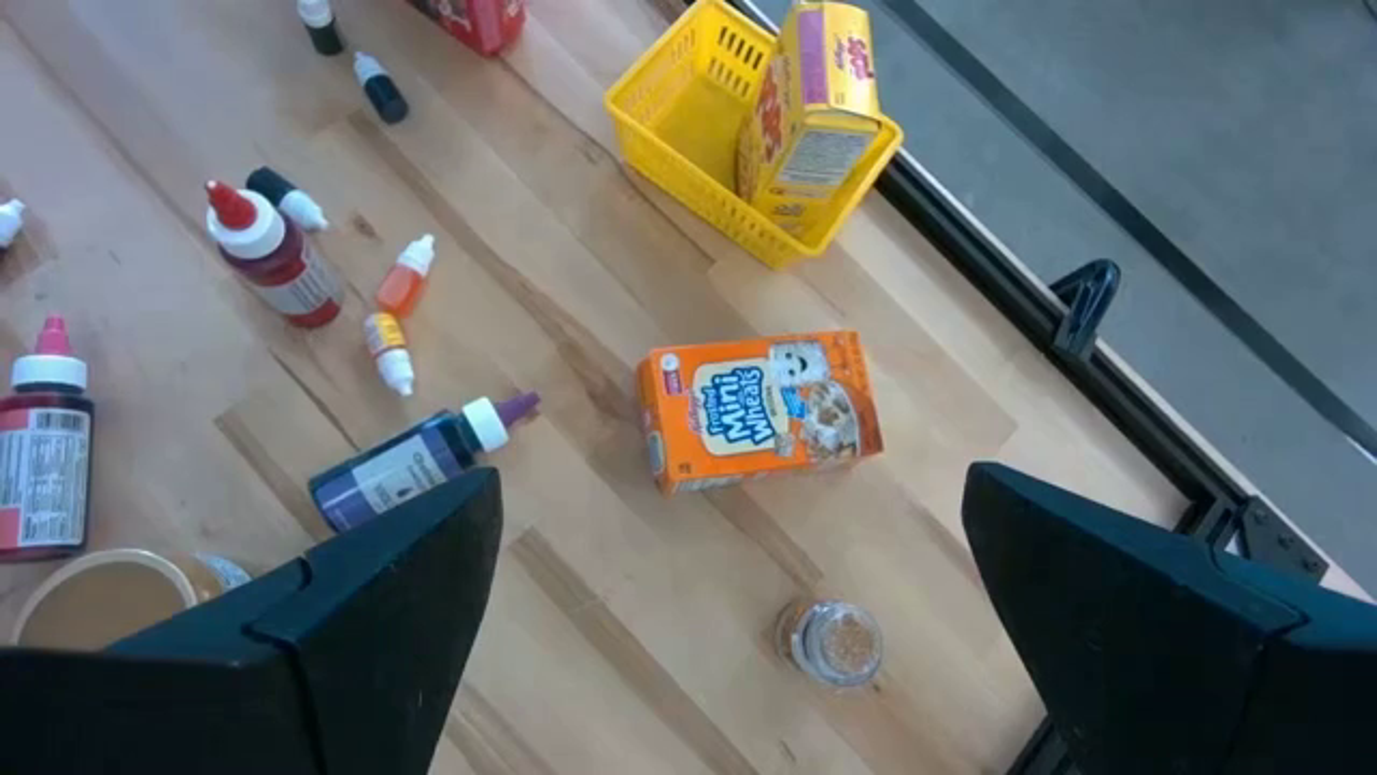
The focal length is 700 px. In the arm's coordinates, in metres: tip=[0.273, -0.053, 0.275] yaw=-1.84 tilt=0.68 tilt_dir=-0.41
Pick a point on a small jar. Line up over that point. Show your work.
Small jar: pixel (829, 638)
Spot straight below the gripper: (644, 574)
Gap right in the picture ≈ 0.085 m
Gap up in the picture ≈ -0.031 m
Picture right, in the arm's axes = (cos(yaw), sin(yaw)) = (cos(-1.84), sin(-1.84)) = (-0.266, -0.964)
Picture up, in the arm's axes = (-sin(yaw), cos(yaw)) = (0.964, -0.266)
Move = gap right × picture right + gap up × picture up = 0.085 × (-0.266, -0.964) + (-0.031) × (0.964, -0.266) = (-0.052, -0.074) m
New position = tip + move = (0.273, -0.053) + (-0.052, -0.074) = (0.221, -0.127) m
Length of the move = √((-0.052)² + (-0.074)²) = 0.090 m
Lined up to begin with (within 0.02 m)? 0.090 ≥ 0.02, so no
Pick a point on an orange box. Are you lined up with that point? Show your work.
Orange box: pixel (758, 405)
Spot straight below the gripper: (644, 574)
Gap right in the picture ≈ 0.056 m
Gap up in the picture ≈ 0.086 m
Picture right, in the arm's axes = (cos(yaw), sin(yaw)) = (cos(-1.84), sin(-1.84)) = (-0.266, -0.964)
Picture up, in the arm's axes = (-sin(yaw), cos(yaw)) = (0.964, -0.266)
Move = gap right × picture right + gap up × picture up = 0.056 × (-0.266, -0.964) + 0.086 × (0.964, -0.266) = (0.068, -0.077) m
New position = tip + move = (0.273, -0.053) + (0.068, -0.077) = (0.341, -0.130) m
Length of the move = √(0.068² + (-0.077)²) = 0.103 m
Lined up (within 0.02 m)? 0.103 ≥ 0.02, so no
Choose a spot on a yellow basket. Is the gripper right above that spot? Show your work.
Yellow basket: pixel (680, 100)
Spot straight below the gripper: (644, 574)
Gap right in the picture ≈ 0.017 m
Gap up in the picture ≈ 0.304 m
Picture right, in the arm's axes = (cos(yaw), sin(yaw)) = (cos(-1.84), sin(-1.84)) = (-0.266, -0.964)
Picture up, in the arm's axes = (-sin(yaw), cos(yaw)) = (0.964, -0.266)
Move = gap right × picture right + gap up × picture up = 0.017 × (-0.266, -0.964) + 0.304 × (0.964, -0.266) = (0.289, -0.097) m
New position = tip + move = (0.273, -0.053) + (0.289, -0.097) = (0.562, -0.150) m
Length of the move = √(0.289² + (-0.097)²) = 0.305 m
Lined up (within 0.02 m)? 0.305 ≥ 0.02, so no
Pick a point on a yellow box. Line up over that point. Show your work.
Yellow box: pixel (810, 132)
Spot straight below the gripper: (644, 574)
Gap right in the picture ≈ 0.070 m
Gap up in the picture ≈ 0.207 m
Picture right, in the arm's axes = (cos(yaw), sin(yaw)) = (cos(-1.84), sin(-1.84)) = (-0.266, -0.964)
Picture up, in the arm's axes = (-sin(yaw), cos(yaw)) = (0.964, -0.266)
Move = gap right × picture right + gap up × picture up = 0.070 × (-0.266, -0.964) + 0.207 × (0.964, -0.266) = (0.181, -0.123) m
New position = tip + move = (0.273, -0.053) + (0.181, -0.123) = (0.454, -0.176) m
Length of the move = √(0.181² + (-0.123)²) = 0.219 m
Lined up to begin with (within 0.02 m)? 0.219 ≥ 0.02, so no
